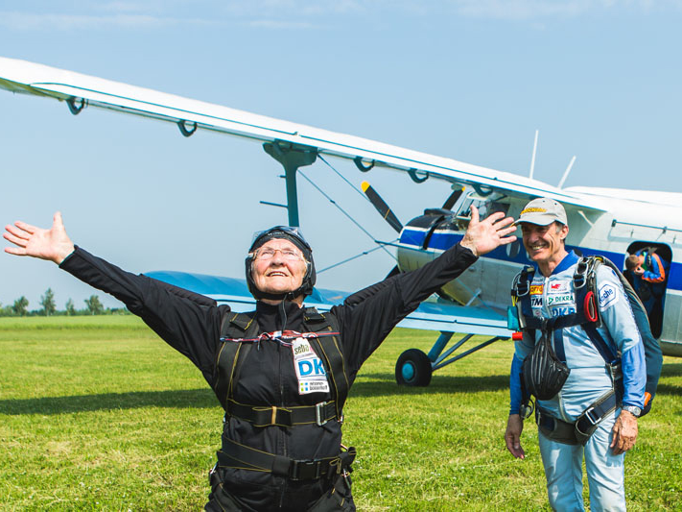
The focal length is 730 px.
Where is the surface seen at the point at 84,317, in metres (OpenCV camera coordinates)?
(-20.31, 4.87, 58.02)

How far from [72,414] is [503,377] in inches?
329

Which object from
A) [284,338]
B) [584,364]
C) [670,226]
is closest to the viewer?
[284,338]

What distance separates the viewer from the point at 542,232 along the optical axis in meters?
3.85

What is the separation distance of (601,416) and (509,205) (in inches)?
353

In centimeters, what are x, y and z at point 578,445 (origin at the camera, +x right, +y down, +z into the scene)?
(124, 99, 376)

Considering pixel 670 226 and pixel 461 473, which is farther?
pixel 670 226

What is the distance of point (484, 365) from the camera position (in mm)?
17206

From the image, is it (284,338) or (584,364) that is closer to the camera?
(284,338)

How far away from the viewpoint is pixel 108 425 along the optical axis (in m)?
8.72

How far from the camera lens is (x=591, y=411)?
3632 mm

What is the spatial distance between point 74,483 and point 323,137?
20.2ft

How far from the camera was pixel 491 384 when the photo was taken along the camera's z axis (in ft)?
42.2

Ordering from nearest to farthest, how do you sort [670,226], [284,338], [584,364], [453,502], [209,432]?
[284,338] → [584,364] → [453,502] → [209,432] → [670,226]

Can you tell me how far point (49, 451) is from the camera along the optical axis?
24.2 ft

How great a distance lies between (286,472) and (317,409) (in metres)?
0.26

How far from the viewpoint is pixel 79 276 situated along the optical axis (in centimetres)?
288

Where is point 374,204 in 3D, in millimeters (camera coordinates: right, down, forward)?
(700, -1078, 15074)

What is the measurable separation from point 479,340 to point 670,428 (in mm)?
24693

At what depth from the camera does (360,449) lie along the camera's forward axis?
23.3ft

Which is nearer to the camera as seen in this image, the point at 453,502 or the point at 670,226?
the point at 453,502

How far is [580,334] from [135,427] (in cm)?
617

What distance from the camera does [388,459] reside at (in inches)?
261
